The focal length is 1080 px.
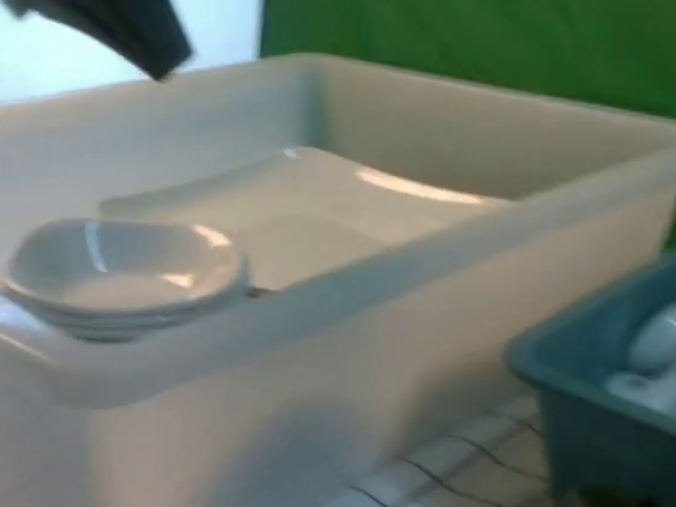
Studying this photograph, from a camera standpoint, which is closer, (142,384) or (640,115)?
(142,384)

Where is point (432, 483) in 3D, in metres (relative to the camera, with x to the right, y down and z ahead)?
(0.050, 0.124, 0.586)

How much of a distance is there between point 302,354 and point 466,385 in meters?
0.153

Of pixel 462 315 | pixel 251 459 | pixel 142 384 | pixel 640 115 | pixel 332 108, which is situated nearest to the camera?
pixel 142 384

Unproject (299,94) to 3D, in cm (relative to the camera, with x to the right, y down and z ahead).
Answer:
(-3.4, -13.8, 94.5)

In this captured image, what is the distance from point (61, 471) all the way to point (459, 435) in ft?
0.834

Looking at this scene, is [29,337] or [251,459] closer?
[29,337]

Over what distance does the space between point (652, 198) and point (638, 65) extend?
0.154 m

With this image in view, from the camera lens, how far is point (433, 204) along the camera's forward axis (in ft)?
2.639

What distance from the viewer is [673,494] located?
505 mm

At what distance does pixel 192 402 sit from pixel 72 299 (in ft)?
0.513

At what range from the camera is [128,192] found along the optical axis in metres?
0.842

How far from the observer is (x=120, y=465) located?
0.440 meters

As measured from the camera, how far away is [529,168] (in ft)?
2.730

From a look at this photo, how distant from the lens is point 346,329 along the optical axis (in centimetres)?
51.3

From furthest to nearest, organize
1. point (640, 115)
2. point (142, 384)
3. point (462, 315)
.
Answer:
1. point (640, 115)
2. point (462, 315)
3. point (142, 384)

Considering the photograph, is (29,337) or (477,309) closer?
(29,337)

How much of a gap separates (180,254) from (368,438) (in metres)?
0.154

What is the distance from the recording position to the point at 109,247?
0.622m

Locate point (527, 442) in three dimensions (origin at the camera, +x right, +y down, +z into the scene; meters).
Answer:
(0.108, 0.108, 0.626)

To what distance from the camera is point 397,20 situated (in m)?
0.953

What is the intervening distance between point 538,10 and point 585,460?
429 millimetres

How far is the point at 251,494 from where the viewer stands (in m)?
0.514
